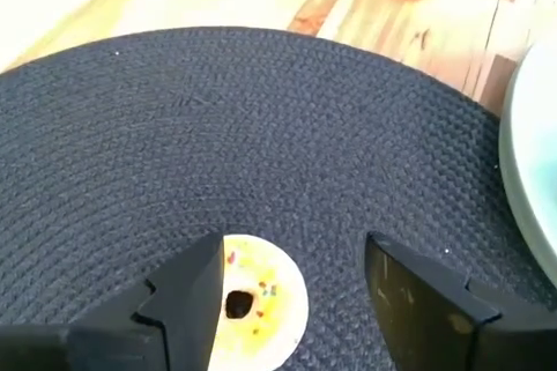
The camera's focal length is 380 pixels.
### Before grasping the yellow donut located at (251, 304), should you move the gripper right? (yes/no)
No.

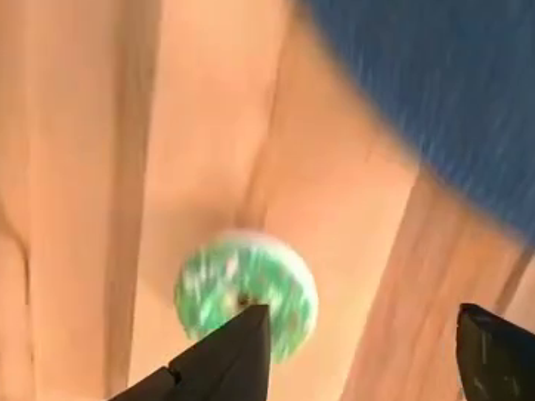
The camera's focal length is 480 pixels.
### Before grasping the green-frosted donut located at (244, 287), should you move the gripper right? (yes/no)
No.

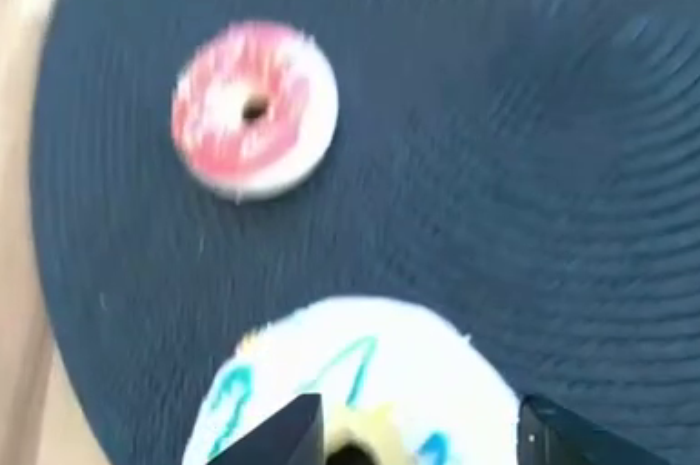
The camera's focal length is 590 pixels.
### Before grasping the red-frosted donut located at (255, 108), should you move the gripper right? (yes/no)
No.

